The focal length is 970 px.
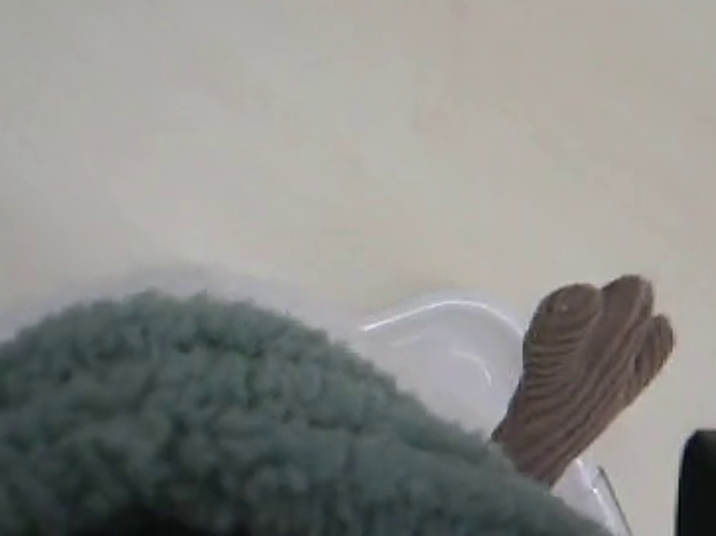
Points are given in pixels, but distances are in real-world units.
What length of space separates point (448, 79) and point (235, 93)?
0.075 meters

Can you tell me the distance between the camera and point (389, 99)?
0.345m

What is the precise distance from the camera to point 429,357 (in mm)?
323

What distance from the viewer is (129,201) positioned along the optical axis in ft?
1.089

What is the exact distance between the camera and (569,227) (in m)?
0.338

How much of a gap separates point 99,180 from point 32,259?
3.4 cm

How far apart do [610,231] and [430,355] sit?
0.079m

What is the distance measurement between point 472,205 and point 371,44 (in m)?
0.069

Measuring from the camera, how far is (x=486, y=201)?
13.32 inches

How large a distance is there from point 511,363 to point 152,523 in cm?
24.0

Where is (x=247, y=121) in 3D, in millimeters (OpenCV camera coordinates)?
(-38, -51, 341)

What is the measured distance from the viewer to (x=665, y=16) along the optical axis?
1.180 feet

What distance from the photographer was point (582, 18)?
35.8 centimetres

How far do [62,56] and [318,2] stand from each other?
9.0 cm

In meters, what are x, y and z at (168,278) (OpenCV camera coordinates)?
(-0.062, 0.004, 0.327)

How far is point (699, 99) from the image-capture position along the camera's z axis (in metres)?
0.352

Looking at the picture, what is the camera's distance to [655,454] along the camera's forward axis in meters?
0.323

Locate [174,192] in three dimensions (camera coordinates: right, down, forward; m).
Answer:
(-0.061, -0.026, 0.333)
